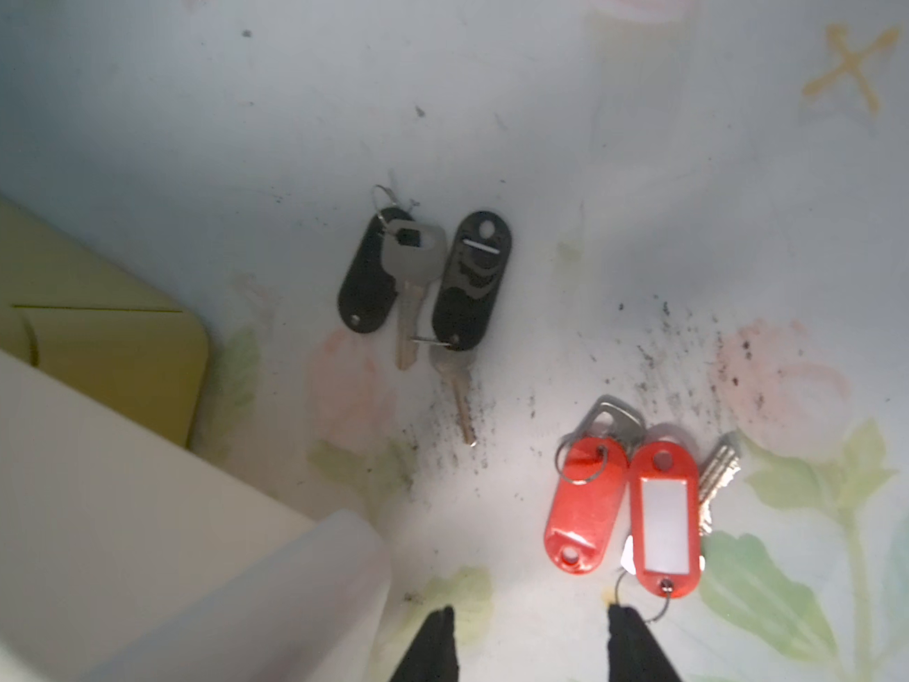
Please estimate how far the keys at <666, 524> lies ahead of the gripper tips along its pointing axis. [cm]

For the fingertips to be even with the keys at <666, 524>, the arm must advance 5.4 centimetres.

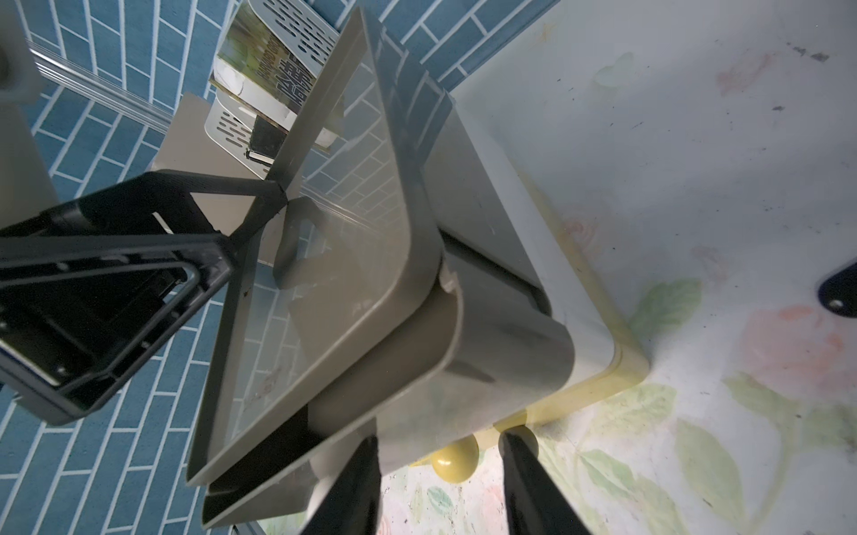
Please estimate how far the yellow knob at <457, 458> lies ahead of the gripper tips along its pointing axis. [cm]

For the fingertips to be even with the yellow knob at <457, 458>, the arm must advance 5.0 centimetres.

